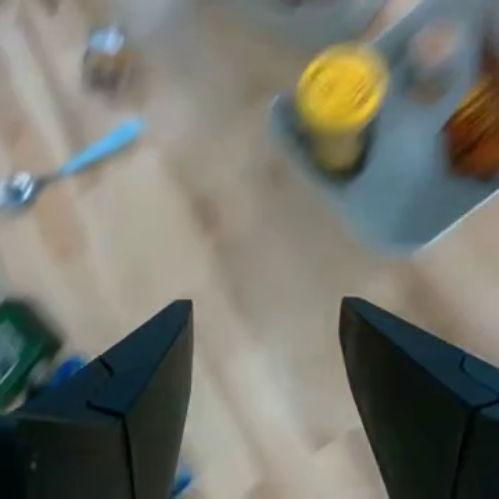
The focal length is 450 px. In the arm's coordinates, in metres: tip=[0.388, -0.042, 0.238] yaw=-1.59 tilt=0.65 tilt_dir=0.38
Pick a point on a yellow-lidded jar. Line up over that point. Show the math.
Yellow-lidded jar: at (344, 90)
Where the gripper would land: (340, 343)
Error right in the image: about 0.016 m
Error up in the image: about 0.140 m
Image right, in the arm's axes = (cos(yaw), sin(yaw)) = (cos(-1.59), sin(-1.59)) = (-0.019, -1.000)
Image up, in the arm's axes = (-sin(yaw), cos(yaw)) = (1.000, -0.019)
Move = error right * image right + error up * image up = 0.016 * (-0.019, -1.000) + 0.140 * (1.000, -0.019) = (0.140, -0.019) m
New position = tip + move = (0.388, -0.042) + (0.140, -0.019) = (0.528, -0.061) m
Length of the move = sqrt(0.140^2 + (-0.019)^2) = 0.141 m
Lined up to begin with (within 0.02 m)? 0.141 >= 0.02, so no
